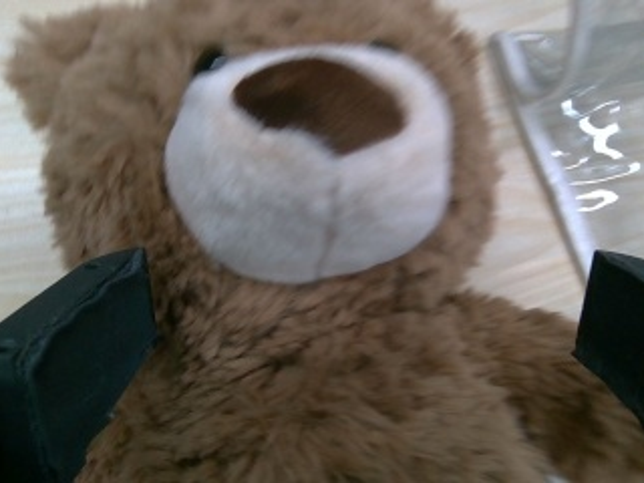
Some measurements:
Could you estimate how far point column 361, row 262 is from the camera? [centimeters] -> 10.5 cm
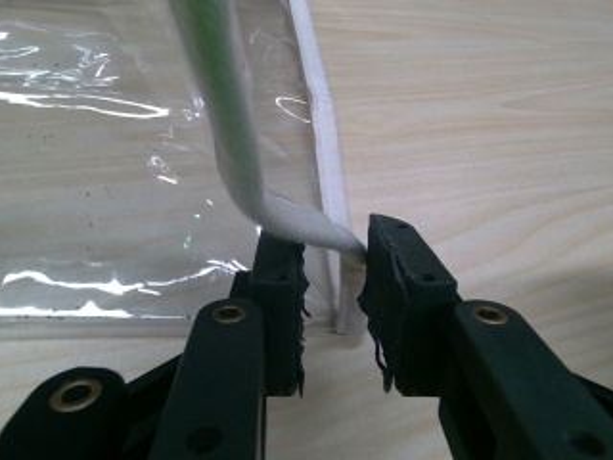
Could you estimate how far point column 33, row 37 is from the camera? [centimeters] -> 18.1 cm
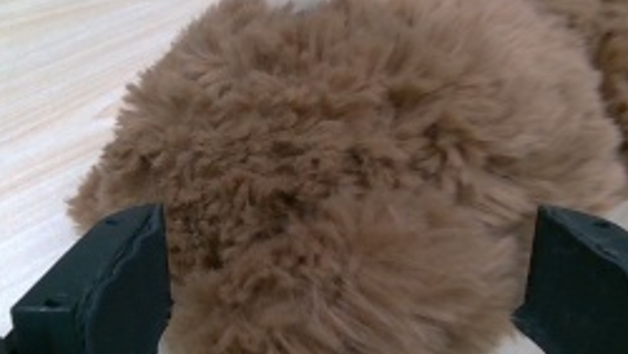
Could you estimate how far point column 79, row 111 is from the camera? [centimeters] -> 22.8 cm
